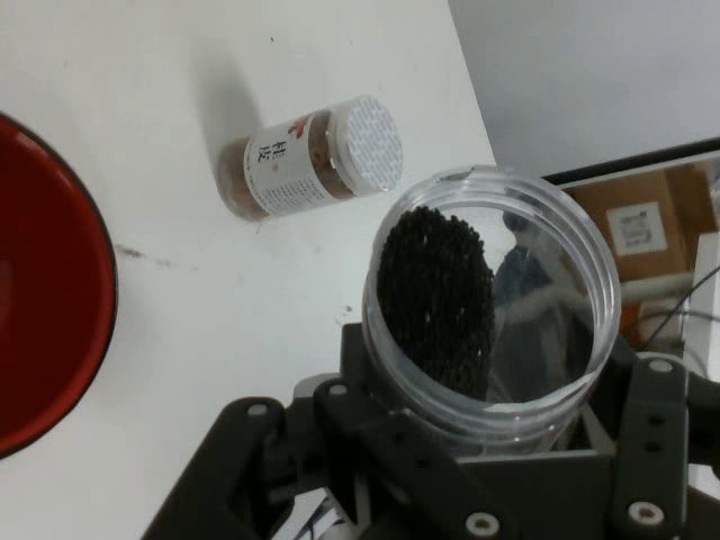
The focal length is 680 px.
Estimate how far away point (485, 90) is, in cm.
124.0
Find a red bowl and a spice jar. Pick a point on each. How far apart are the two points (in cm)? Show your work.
Red bowl: pixel (59, 275), depth ≈ 33.8 cm
Spice jar: pixel (329, 156), depth ≈ 42.6 cm
Gap across the image ≈ 14.8 cm
Depth gap = 42.6 - 33.8 = 8.8 cm
Straight-line distance = √(gap across the image² + depth gap²) = √(14.8² + 8.8²) = 17.2 cm
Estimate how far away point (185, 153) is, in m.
0.463
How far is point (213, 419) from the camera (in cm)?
45.1
